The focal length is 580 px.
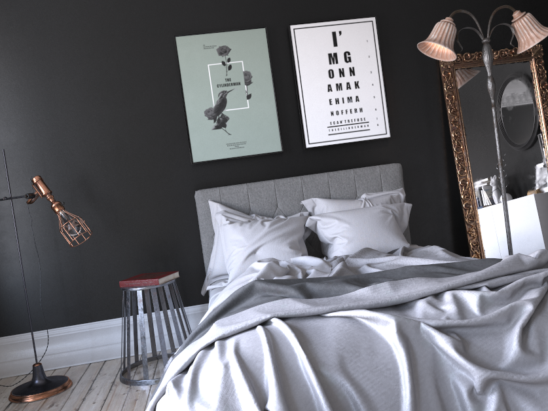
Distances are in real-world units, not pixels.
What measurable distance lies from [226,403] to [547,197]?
4020 mm

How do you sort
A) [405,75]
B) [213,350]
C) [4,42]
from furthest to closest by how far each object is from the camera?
[405,75], [4,42], [213,350]

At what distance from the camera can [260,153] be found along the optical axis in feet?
16.2

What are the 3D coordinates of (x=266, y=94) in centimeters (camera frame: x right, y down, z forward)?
(-7, -94, 493)

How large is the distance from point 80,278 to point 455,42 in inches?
152

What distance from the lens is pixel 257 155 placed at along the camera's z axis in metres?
4.94

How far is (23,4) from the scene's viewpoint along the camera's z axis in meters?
4.73

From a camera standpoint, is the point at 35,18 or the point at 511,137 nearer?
the point at 35,18

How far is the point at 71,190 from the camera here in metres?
4.83

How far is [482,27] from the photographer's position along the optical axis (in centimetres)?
519

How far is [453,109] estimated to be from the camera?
5108 millimetres

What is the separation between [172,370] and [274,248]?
67.9 inches

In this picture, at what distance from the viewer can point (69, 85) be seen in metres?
4.79

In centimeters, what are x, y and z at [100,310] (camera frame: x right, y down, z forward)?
(-145, 87, 489)

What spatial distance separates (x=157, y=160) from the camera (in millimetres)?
4897

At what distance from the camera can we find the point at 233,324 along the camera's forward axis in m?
2.67

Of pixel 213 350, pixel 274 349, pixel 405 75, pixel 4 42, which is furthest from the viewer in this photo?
pixel 405 75

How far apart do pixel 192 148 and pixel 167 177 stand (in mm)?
324

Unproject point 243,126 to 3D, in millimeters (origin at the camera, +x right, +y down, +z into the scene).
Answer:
(-255, -672, 4921)

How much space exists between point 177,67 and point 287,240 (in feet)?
5.86

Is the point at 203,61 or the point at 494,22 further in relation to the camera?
the point at 494,22

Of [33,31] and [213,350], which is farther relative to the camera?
[33,31]

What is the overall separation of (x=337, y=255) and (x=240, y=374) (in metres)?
2.12
